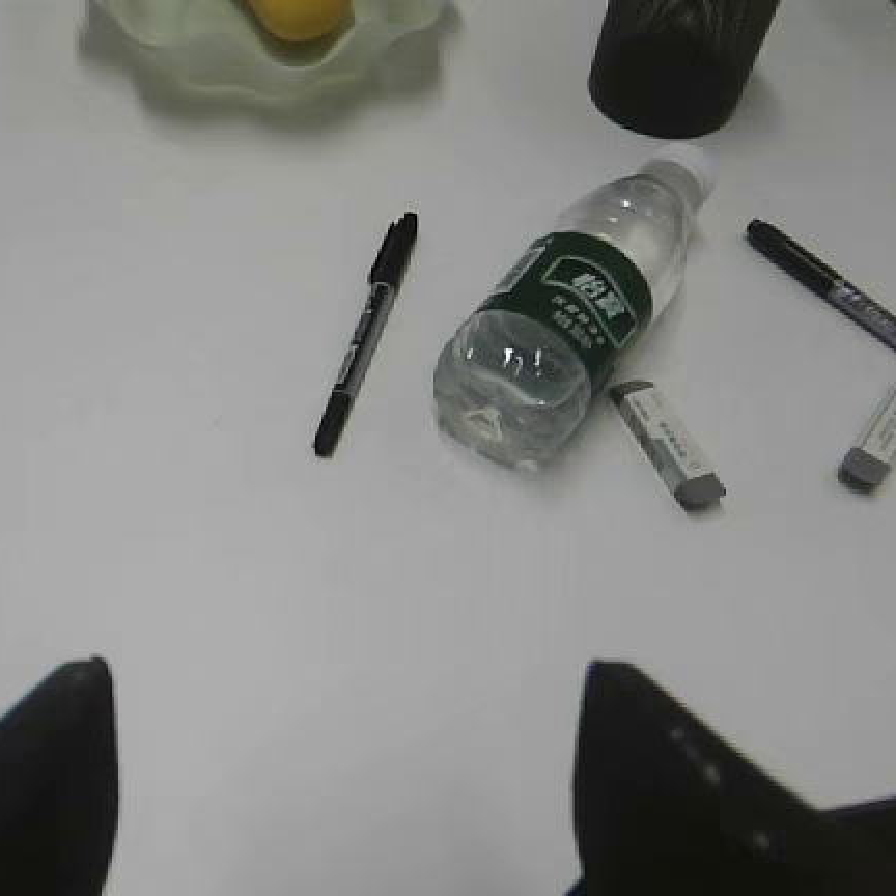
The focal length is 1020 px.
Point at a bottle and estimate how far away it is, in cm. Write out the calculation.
Position in the image: (563, 322)
Opposite edges: (519, 258), (634, 343)
Size in the image = sqrt((634 - 519)^2 + (343 - 258)^2) = 143 px
Real size ≈ 5.6 cm
Depth = focal length * real size / size in the image = 1020 * 5.6 / 143 = 39.9 cm
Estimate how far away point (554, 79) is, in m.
0.552
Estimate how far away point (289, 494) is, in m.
0.399
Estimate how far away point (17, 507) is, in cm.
39.4
